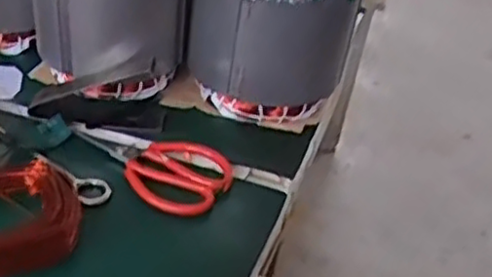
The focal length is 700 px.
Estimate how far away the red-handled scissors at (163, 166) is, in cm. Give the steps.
Edges: (79, 135), (227, 158)
True size parallel to the image plane ≈ 13.5 cm
Apparent size = √((227 - 79)² + (158 - 135)²) = 150 px
Depth = focal length · true size / apparent size = 700 · 13.5 / 150 = 63.0 cm
